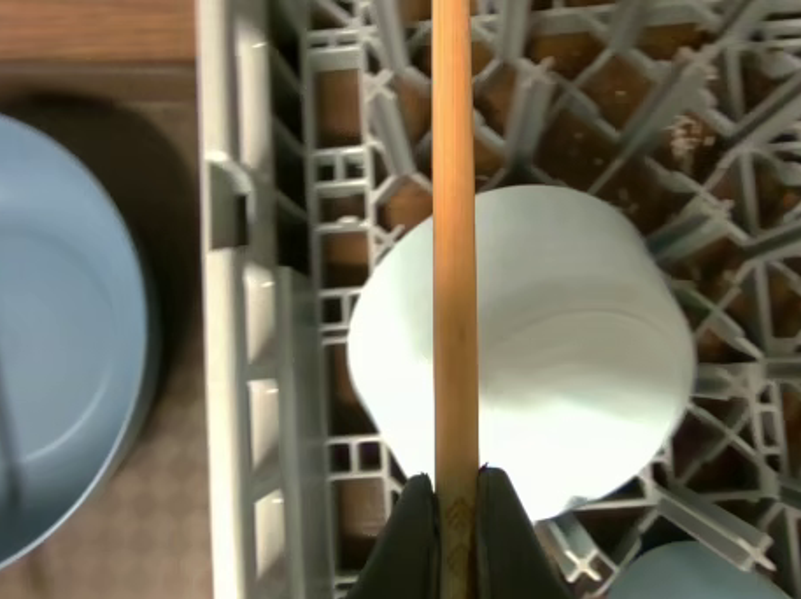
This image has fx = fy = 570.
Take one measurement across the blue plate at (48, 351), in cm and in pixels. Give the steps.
Real size ≈ 17.8 cm
Edges: (21, 125), (21, 554)
Size in the image = 554 - 125 = 429 px
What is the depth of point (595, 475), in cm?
18.1
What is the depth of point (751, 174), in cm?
25.7
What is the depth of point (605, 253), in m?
0.16
